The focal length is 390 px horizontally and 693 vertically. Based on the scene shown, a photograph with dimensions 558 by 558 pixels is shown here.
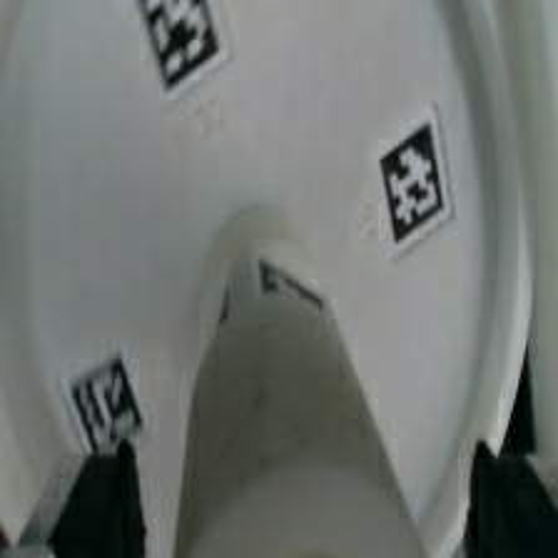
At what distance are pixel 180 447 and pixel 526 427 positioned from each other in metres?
0.15

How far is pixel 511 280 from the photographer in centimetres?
15.3

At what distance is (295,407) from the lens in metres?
0.07

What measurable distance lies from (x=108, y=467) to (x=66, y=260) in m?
0.08

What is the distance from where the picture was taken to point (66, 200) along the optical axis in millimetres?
135

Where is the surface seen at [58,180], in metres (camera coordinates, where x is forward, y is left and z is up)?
(0.134, 0.076, 0.018)

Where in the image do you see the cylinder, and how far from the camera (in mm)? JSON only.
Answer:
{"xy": [287, 374], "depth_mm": 75}

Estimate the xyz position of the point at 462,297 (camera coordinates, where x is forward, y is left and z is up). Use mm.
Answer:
(161, -73, -5)

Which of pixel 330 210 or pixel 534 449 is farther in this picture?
pixel 534 449

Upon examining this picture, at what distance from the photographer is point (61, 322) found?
141 millimetres

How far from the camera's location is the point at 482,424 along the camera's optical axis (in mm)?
162

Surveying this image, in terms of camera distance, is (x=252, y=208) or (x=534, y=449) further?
(x=534, y=449)

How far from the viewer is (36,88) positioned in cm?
12.9

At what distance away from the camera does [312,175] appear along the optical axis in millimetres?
145

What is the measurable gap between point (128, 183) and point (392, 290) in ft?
0.33

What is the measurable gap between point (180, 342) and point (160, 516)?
4.3cm

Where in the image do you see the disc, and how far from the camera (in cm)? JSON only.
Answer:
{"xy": [325, 100], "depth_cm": 14.1}

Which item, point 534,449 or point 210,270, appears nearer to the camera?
point 210,270

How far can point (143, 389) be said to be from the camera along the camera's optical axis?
0.15 metres
